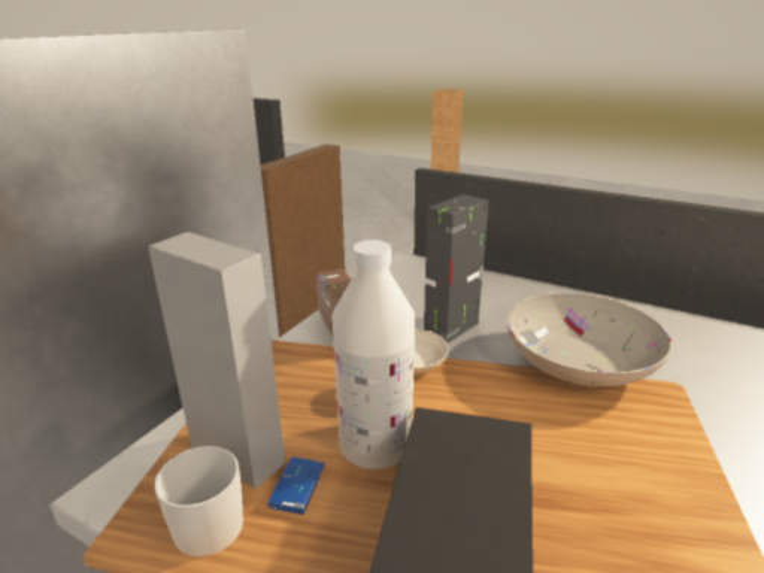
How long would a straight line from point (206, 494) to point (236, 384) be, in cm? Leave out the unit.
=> 11.0
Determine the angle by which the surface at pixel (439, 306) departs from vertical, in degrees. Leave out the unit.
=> 0
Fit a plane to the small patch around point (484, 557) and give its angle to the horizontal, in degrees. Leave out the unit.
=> 0
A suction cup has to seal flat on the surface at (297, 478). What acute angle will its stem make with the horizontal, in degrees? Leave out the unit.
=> 90
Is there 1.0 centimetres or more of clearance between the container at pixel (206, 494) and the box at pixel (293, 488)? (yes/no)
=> yes
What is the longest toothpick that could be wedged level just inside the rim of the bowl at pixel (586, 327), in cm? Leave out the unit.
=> 17.1
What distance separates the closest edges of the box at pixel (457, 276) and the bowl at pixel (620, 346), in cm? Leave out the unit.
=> 5.3
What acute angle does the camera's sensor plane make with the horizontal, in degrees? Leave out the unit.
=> 63
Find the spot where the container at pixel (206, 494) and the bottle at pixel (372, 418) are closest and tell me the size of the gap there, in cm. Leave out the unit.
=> 9.9
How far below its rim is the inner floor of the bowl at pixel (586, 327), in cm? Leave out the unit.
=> 4.2
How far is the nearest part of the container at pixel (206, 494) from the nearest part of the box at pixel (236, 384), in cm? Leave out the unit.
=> 1.8
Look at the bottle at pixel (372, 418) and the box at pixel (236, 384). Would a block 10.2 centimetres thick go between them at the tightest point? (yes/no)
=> no
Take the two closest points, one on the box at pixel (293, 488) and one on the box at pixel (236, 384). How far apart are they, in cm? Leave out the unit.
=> 0.6
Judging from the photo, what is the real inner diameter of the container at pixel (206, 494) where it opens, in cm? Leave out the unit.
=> 5.8
